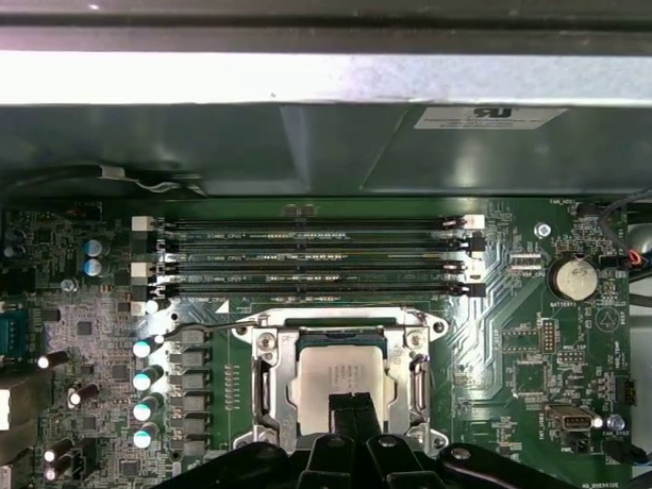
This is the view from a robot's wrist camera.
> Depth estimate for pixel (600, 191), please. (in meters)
0.196
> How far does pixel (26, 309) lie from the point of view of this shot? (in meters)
0.198
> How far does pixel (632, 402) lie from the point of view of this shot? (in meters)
0.200
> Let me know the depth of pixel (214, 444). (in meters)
0.199
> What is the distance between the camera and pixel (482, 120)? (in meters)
0.097
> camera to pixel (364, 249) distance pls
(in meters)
0.201
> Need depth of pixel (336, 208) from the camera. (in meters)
0.202
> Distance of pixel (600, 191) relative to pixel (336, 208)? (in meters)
0.124
